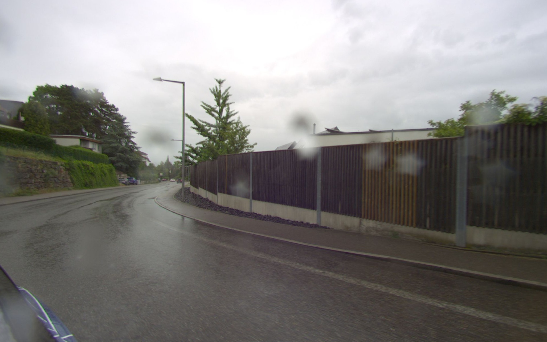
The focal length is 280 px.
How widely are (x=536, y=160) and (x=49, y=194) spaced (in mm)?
34005

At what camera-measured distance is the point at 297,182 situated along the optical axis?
9.73 metres

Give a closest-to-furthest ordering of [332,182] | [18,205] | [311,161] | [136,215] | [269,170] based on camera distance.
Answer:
[332,182]
[311,161]
[269,170]
[136,215]
[18,205]

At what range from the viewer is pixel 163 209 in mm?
16183

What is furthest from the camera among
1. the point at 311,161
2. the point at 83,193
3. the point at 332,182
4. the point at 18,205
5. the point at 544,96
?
the point at 83,193

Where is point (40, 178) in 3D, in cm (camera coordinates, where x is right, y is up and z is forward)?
(-2144, -76, 2668)

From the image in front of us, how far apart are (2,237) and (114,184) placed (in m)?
47.7

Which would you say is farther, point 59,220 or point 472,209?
point 59,220

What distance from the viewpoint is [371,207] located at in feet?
24.5

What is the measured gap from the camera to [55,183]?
96.9 feet

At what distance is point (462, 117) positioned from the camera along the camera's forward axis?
7943 millimetres

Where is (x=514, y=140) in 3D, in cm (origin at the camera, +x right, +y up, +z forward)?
(457, 53, 530)

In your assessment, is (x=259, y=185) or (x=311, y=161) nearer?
(x=311, y=161)

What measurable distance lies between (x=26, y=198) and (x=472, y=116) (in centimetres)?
2857

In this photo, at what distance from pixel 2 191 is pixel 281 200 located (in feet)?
72.6

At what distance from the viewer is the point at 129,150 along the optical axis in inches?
2609

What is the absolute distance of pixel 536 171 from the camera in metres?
5.11

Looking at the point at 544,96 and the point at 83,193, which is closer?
the point at 544,96

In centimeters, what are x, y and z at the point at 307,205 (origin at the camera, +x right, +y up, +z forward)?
(127, -115, 935)

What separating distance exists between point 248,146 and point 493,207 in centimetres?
1282

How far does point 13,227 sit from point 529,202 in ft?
45.2

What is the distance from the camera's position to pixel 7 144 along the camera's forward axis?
3134cm

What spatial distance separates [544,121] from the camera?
5065mm
